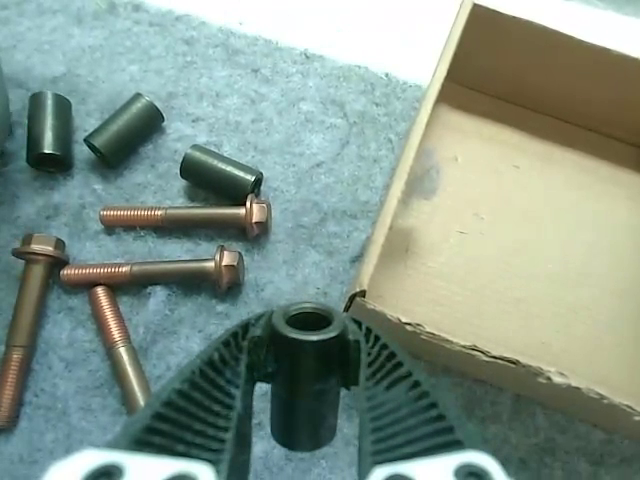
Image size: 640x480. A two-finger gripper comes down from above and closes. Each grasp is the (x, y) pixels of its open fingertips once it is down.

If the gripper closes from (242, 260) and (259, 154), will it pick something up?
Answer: No

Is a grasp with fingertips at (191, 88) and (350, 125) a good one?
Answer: No

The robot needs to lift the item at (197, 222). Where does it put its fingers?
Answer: [[193, 244], [217, 147]]

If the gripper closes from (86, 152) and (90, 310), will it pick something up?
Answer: No

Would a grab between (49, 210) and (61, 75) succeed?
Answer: Yes

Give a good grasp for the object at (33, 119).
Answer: [[48, 209], [64, 75]]

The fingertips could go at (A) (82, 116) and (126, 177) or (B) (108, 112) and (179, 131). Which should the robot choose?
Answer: B

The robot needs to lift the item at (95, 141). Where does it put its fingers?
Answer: [[105, 116], [154, 155]]

